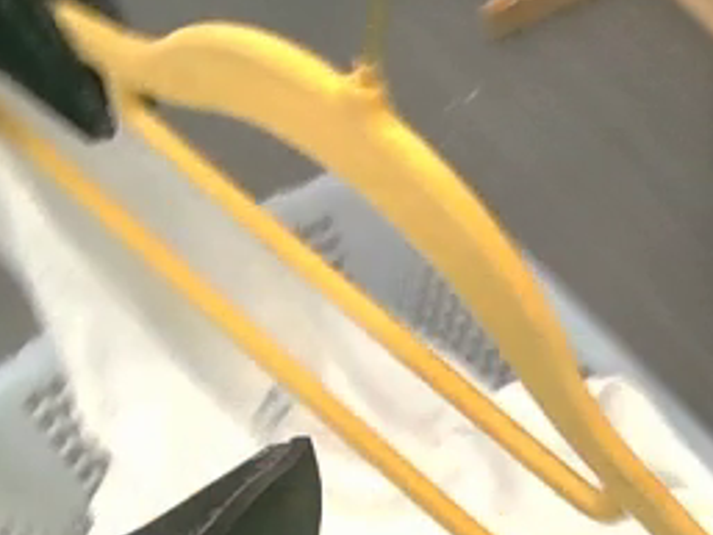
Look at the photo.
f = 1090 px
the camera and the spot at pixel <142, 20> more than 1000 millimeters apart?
No.

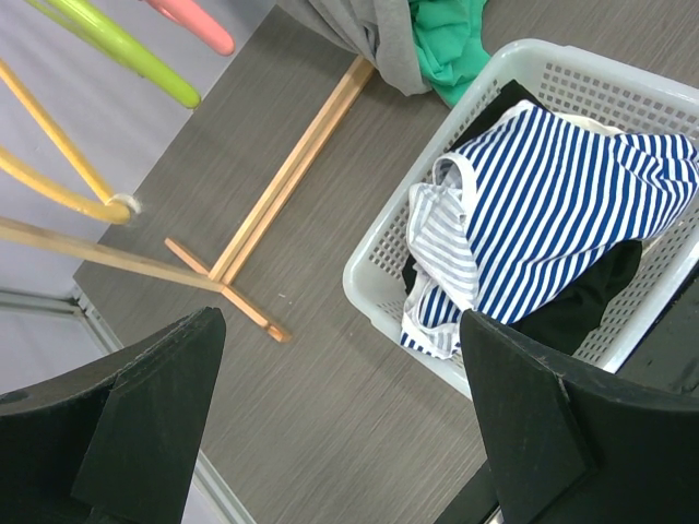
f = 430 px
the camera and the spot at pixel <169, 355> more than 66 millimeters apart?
Yes.

